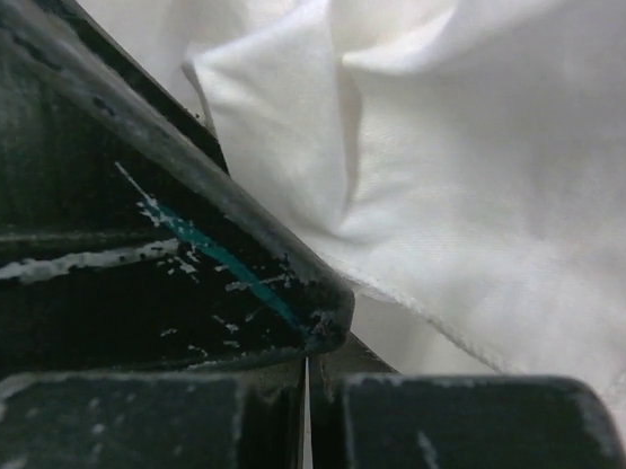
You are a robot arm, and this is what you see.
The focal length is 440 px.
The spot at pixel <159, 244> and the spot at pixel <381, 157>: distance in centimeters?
Around 5.8 centimeters.
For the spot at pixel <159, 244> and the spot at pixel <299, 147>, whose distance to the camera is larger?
The spot at pixel <299, 147>.
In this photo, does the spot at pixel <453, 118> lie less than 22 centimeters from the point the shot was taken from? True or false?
True.
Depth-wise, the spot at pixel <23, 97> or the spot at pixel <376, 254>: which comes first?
The spot at pixel <23, 97>.
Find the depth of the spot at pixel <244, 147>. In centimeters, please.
Around 9.6 centimeters.
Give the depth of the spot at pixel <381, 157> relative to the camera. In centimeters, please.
Around 10.1 centimeters.
